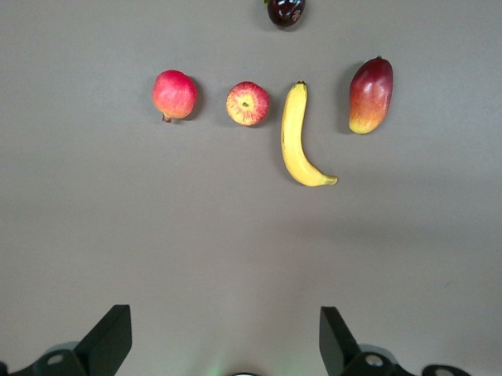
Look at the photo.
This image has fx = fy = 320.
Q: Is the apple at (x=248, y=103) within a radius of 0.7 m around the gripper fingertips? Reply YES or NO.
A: YES
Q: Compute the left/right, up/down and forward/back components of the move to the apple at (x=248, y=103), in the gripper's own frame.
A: right 0.014 m, up 0.191 m, forward 0.381 m
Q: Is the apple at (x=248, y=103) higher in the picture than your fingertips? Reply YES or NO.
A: YES
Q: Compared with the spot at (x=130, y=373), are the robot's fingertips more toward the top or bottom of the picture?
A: top
